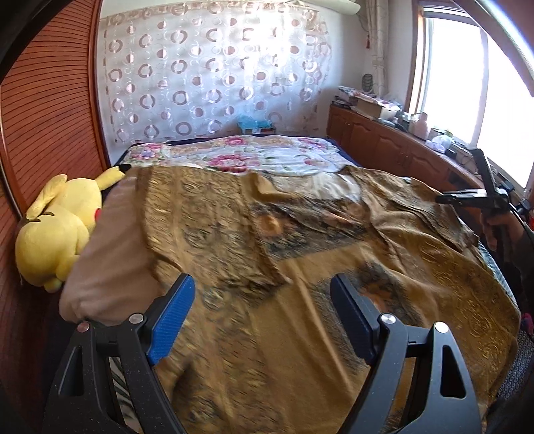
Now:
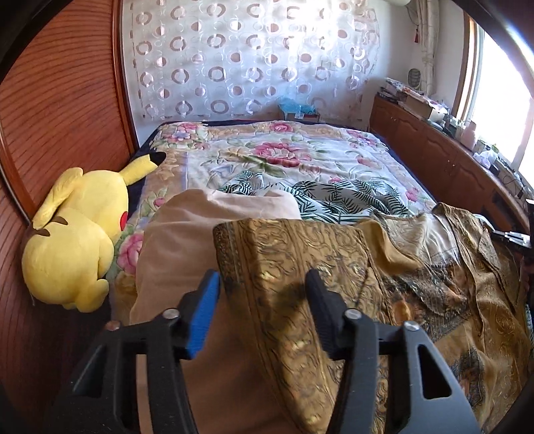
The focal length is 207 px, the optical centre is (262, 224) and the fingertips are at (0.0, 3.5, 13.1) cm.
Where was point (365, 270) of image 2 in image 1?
[232, 193]
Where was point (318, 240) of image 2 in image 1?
[195, 175]
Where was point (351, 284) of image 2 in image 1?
[213, 198]
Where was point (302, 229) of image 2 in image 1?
[184, 171]
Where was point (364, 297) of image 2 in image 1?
[223, 204]
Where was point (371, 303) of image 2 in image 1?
[230, 209]
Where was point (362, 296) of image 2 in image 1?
[222, 203]
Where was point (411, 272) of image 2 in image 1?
[285, 201]
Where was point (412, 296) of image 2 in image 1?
[281, 214]
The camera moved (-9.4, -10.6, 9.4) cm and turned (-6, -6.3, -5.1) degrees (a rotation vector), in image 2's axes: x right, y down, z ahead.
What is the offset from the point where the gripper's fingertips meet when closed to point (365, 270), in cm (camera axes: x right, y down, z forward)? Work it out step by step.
Match in image 1: (232, 193)
Lens distortion: too large to triangulate
Estimated depth ≈ 15.8 cm
Right of the camera ≈ 8.8 cm
Down from the camera ≈ 3.9 cm
From the fingertips = (right, down, depth) - fingertips = (8.8, 3.9, 15.8) - (0.0, 3.5, 13.1) = (8.8, 0.4, 2.7) cm
If I closed now, would that point be between the fingertips? no
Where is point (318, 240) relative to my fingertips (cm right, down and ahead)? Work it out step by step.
Match in image 1: (195, 175)
Lens distortion: too large to triangulate
Estimated depth ≈ 15.2 cm
Right of the camera ≈ 4.3 cm
Down from the camera ≈ 1.2 cm
From the fingertips = (right, down, depth) - fingertips = (4.3, 1.2, 15.2) - (0.0, 3.5, 13.1) = (4.3, -2.3, 2.1) cm
If I closed now, would that point be between the fingertips? no
